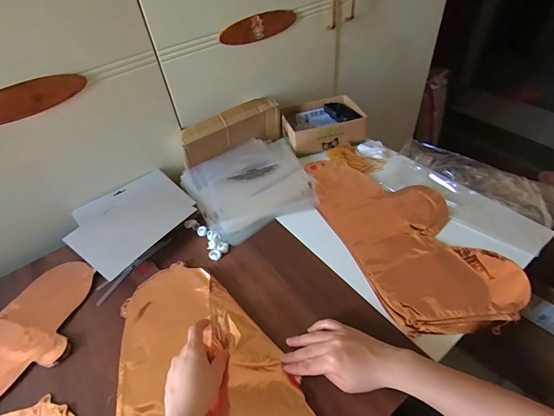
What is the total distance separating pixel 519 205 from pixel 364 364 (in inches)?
17.43

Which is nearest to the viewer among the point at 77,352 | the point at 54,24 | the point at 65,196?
the point at 77,352

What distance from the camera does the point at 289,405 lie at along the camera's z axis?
39.0 cm

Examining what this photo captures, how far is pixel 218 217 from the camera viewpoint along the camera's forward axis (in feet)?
2.024

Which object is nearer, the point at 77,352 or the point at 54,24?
the point at 77,352

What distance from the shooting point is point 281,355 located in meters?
0.440

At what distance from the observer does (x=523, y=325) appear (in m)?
0.645

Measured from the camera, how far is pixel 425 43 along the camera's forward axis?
108.2 centimetres

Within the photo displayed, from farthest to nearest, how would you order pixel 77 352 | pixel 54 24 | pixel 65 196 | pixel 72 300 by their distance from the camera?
pixel 54 24 > pixel 65 196 > pixel 72 300 > pixel 77 352

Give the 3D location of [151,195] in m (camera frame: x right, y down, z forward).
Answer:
(-0.266, -0.026, 0.675)

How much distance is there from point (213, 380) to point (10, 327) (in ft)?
1.199

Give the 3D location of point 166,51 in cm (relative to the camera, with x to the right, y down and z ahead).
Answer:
(-25.1, -35.4, 72.4)

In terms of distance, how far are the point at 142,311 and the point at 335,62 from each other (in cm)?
75.0

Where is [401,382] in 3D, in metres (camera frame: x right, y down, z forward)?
(0.145, 0.204, 0.372)

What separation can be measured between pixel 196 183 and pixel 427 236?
0.468 metres

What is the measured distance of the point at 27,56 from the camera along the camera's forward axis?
1054mm

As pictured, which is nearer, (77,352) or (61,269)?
(77,352)

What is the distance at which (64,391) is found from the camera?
437 millimetres

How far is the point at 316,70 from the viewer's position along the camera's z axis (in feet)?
2.744

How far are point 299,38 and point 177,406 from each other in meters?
0.774

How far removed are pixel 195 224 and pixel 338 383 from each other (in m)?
0.384

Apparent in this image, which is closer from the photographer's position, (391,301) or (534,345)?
(391,301)

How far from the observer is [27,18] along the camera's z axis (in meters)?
1.017
